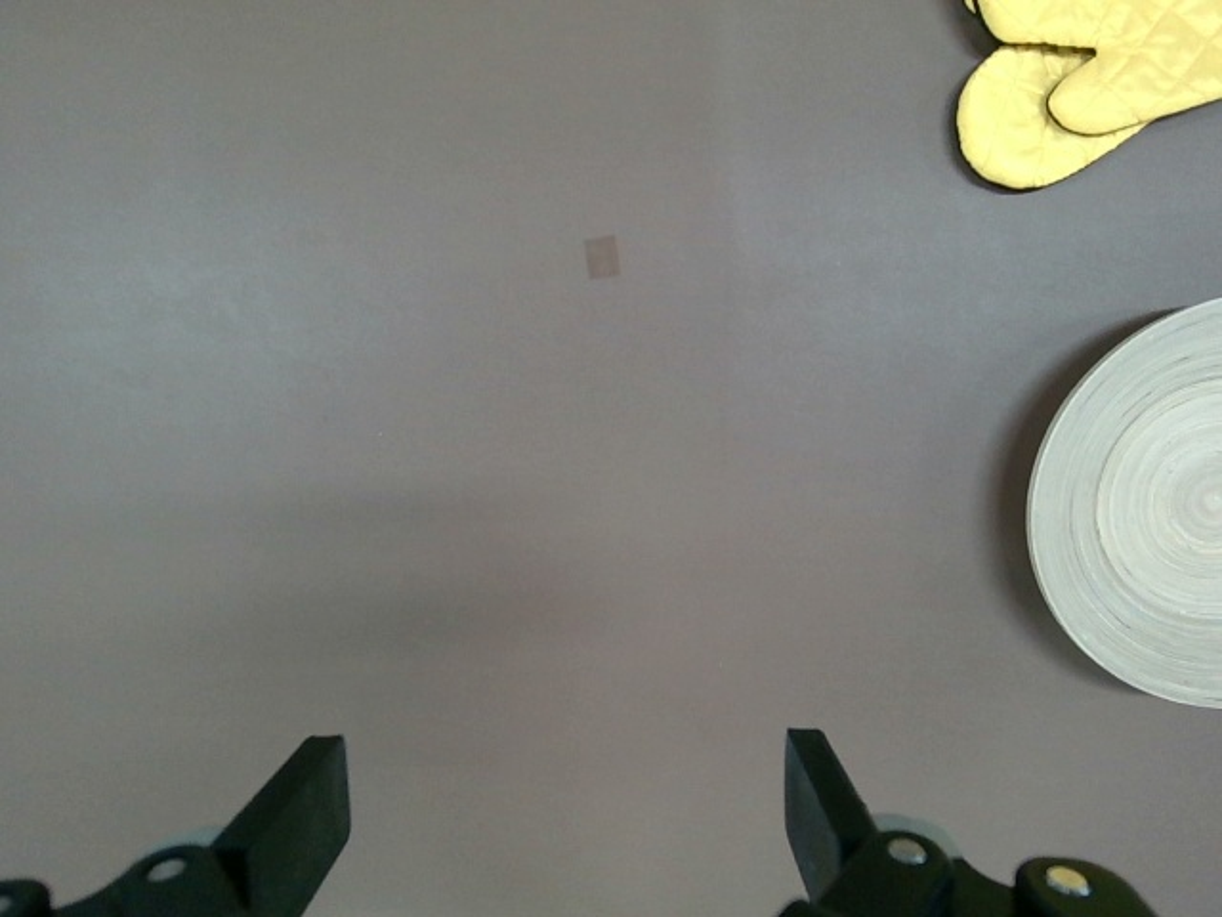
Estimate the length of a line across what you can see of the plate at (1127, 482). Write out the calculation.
Real span ≈ 24.9 cm
Edge pixels: (1124, 342), (1124, 679)
Apparent span = 679 - 342 = 337 px
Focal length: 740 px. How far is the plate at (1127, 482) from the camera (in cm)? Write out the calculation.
Distance from the camera = focal length × real span / apparent span = 740 × 24.9 / 337 = 54.7 cm
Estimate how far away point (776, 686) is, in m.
0.591
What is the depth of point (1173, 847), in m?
0.590
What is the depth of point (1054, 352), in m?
0.545
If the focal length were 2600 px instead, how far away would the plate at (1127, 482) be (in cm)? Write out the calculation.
Distance from the camera = focal length × real span / apparent span = 2600 × 24.9 / 337 = 192.1 cm
